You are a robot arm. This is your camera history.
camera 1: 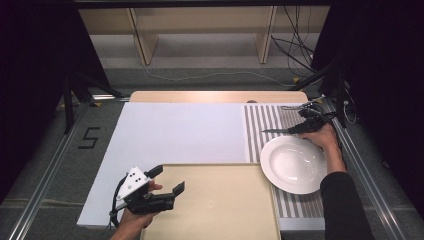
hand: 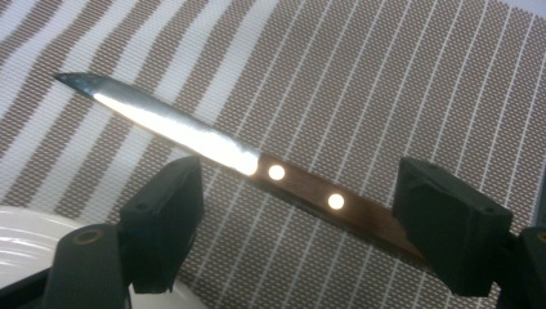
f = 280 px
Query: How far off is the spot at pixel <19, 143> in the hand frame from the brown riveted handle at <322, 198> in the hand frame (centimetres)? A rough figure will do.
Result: 15
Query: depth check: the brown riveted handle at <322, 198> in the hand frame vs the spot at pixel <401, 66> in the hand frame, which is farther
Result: spot at pixel <401, 66> in the hand frame
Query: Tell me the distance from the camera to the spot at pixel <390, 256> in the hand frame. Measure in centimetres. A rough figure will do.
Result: 13
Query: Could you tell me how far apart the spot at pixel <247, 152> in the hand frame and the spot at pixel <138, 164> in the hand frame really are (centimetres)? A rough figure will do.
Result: 5
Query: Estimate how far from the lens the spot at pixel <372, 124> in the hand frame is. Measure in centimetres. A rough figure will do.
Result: 14
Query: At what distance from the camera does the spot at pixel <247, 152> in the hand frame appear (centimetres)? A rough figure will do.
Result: 14
